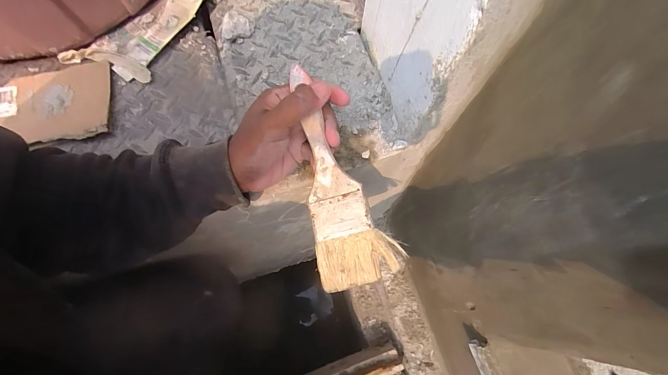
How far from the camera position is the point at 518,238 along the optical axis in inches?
10.41

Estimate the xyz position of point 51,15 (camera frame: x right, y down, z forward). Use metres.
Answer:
(-0.305, -0.186, 0.323)

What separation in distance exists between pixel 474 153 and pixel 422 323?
0.366 meters

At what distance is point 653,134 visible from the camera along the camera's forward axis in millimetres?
151

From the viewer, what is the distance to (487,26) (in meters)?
0.188

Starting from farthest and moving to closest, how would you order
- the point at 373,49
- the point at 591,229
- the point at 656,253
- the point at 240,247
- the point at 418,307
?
the point at 418,307 → the point at 240,247 → the point at 373,49 → the point at 591,229 → the point at 656,253

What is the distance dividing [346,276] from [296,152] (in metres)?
0.127

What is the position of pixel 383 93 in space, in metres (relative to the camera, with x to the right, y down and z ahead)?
(0.057, -0.108, 0.342)

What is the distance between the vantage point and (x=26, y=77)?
35.6 cm

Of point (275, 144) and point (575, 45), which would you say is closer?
point (575, 45)

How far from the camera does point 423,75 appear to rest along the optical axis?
0.849 ft

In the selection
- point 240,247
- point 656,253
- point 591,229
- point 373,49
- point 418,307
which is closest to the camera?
point 656,253

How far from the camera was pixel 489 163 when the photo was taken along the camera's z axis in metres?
0.277

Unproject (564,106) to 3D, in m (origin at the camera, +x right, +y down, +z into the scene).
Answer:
(0.152, -0.054, 0.197)

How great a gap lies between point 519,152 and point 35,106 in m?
0.508

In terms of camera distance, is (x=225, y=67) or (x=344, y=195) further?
(x=225, y=67)

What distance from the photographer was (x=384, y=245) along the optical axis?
0.765 ft

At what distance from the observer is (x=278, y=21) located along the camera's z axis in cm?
39.2

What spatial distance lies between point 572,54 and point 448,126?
129 mm

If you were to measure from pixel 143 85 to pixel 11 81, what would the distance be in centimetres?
15.1

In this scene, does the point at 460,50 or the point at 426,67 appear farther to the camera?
the point at 426,67

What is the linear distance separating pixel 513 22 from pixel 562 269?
18.2cm

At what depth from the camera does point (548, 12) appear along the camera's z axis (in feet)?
0.609
